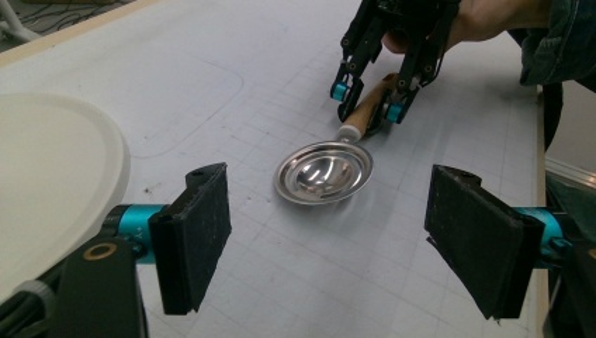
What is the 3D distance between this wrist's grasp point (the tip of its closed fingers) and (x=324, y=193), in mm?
100

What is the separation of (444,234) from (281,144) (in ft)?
0.584

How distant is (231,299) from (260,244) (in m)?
0.038

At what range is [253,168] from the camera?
241 millimetres

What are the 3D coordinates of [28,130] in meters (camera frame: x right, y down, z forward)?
(-0.213, -0.030, 0.239)

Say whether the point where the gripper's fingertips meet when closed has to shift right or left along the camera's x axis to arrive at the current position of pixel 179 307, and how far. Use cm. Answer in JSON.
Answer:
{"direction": "left", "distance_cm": 3.8}

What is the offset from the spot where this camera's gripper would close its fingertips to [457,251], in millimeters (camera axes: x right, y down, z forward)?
(38, 17, -23)

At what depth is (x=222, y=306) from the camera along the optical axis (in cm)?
17.2

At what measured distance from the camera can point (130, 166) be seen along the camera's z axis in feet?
0.763

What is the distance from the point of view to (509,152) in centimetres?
27.1

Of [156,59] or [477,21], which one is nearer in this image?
[477,21]

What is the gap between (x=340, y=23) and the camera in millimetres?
422

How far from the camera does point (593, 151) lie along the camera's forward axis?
1078 mm

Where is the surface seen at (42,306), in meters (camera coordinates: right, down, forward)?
(-0.051, 0.027, 0.060)

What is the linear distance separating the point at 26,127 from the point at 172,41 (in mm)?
184

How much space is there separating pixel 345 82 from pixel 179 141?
0.151 meters

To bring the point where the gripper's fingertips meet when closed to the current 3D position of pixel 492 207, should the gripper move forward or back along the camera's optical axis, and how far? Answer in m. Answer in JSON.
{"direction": "back", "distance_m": 0.037}

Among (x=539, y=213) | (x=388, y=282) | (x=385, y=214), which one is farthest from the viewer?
(x=385, y=214)

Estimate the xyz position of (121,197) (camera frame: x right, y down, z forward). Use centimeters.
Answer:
(-12.4, 2.0, 21.4)

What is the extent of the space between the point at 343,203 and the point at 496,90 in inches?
9.62

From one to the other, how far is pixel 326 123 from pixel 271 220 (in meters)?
0.114

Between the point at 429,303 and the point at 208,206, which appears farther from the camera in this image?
the point at 429,303

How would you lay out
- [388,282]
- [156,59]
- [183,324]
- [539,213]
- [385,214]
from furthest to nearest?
[156,59]
[385,214]
[388,282]
[183,324]
[539,213]

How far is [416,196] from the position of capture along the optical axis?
0.232m

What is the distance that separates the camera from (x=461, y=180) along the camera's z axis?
0.090 meters

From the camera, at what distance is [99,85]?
30.0 cm

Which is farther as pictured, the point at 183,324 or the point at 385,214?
the point at 385,214
